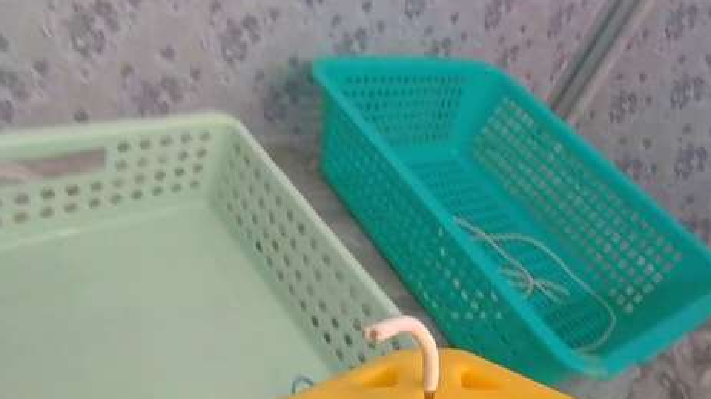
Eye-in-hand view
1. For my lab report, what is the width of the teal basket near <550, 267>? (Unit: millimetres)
Looks like 347mm.
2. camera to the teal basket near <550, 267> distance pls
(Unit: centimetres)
Its depth is about 60.1cm.
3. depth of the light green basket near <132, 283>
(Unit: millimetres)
About 398mm from the camera.
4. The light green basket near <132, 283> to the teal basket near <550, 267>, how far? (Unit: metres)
About 0.381m, straight-line.
